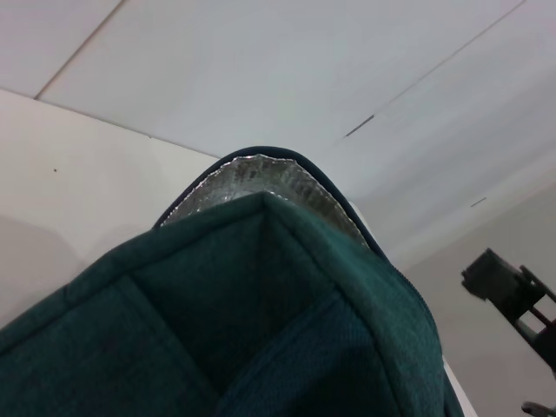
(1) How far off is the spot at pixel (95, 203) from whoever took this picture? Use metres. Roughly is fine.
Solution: About 0.40 metres.
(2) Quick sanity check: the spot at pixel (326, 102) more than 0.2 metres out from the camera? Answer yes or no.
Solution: Yes.
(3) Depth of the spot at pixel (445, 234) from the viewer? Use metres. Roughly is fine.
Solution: About 1.43 metres.
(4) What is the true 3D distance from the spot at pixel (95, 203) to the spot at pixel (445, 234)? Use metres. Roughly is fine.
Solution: About 1.19 metres.
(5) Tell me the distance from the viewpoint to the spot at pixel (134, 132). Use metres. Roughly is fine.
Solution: About 0.49 metres.
